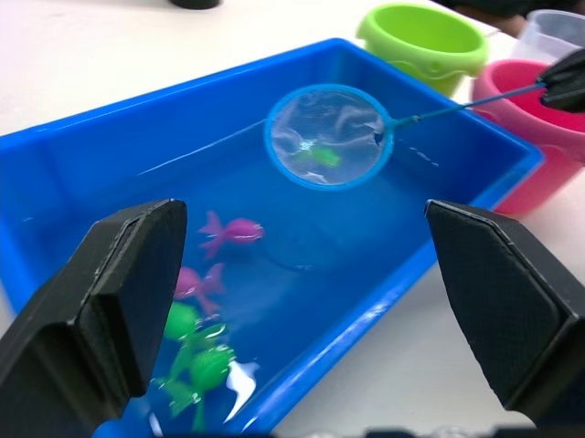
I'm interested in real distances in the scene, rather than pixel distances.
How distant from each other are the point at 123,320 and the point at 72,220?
0.199 m

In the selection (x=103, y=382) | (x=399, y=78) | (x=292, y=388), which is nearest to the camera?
(x=103, y=382)

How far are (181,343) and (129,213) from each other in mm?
124

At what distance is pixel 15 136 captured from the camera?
192 millimetres

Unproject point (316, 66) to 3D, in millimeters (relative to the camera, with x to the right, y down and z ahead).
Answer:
(22, -129, 313)

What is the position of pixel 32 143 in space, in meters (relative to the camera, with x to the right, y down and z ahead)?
(-0.139, -0.038, 0.193)

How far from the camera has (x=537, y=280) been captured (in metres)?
0.060

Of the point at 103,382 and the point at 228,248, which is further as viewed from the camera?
the point at 228,248

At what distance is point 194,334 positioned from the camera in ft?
0.606

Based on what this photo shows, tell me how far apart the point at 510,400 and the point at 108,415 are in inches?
2.95

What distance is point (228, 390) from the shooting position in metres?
0.173

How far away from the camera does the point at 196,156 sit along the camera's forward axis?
10.66 inches

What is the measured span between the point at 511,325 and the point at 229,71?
0.236 metres

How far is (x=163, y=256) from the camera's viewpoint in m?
0.078

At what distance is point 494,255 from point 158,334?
69 mm

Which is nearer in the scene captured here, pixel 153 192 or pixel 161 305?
pixel 161 305

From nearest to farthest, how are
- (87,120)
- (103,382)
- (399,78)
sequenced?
(103,382) → (87,120) → (399,78)

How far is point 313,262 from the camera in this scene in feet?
0.757

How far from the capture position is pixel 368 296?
16.2cm

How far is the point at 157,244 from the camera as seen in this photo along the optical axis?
75mm

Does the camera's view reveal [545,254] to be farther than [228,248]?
No

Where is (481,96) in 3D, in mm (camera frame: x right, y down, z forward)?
(146, -91, 277)
